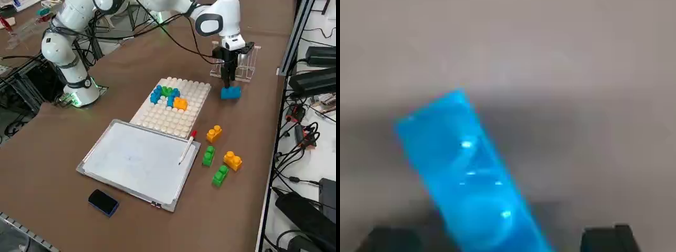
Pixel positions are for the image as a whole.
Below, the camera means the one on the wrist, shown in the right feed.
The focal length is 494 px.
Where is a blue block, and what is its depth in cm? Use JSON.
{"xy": [480, 206], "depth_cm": 18.7}
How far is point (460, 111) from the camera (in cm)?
19.6
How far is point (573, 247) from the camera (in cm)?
24.5
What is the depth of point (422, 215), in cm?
23.9
